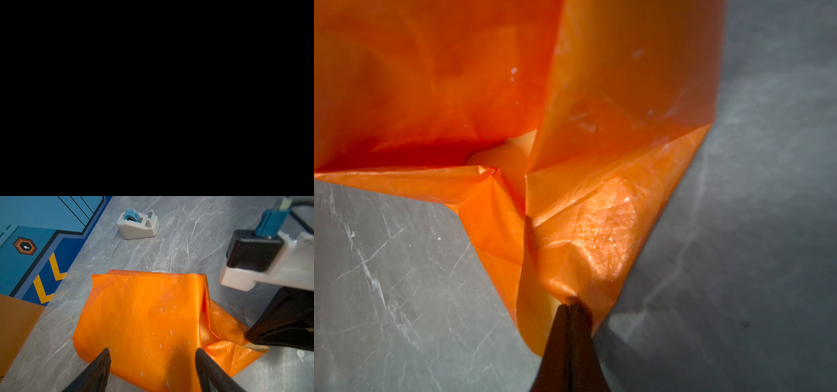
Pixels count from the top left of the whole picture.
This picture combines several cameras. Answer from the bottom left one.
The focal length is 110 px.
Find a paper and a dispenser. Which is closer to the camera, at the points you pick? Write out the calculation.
Paper: at (144, 314), depth ≈ 14.4 cm
Dispenser: at (138, 226), depth ≈ 30.7 cm
Depths: 14.4 < 30.7
Closer to the camera: paper
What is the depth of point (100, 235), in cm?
41.7
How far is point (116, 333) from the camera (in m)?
0.15
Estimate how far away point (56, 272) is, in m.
0.39
